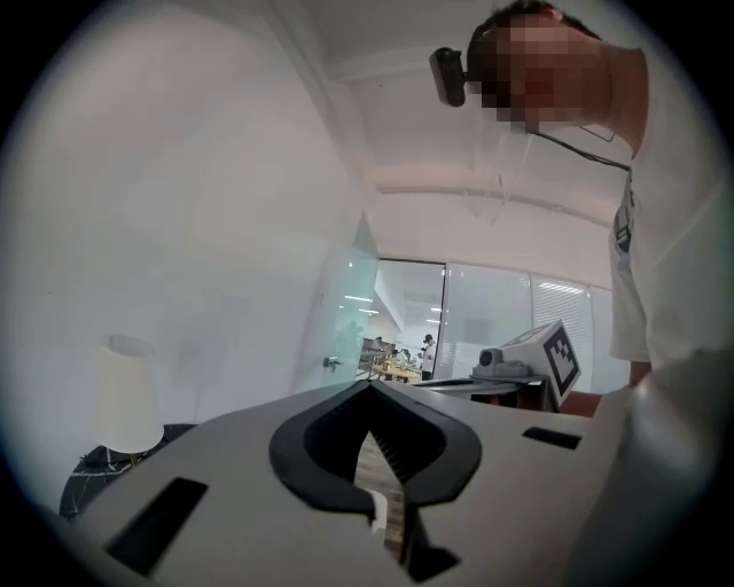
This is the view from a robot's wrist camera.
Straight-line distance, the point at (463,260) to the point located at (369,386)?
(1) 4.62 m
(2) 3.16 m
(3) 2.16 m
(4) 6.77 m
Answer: 3
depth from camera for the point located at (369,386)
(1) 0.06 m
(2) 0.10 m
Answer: 2
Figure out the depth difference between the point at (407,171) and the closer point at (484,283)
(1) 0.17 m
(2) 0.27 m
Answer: 2
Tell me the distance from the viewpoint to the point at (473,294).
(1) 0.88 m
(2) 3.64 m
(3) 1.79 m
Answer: 3
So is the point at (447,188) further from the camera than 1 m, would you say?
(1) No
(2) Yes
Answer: 2
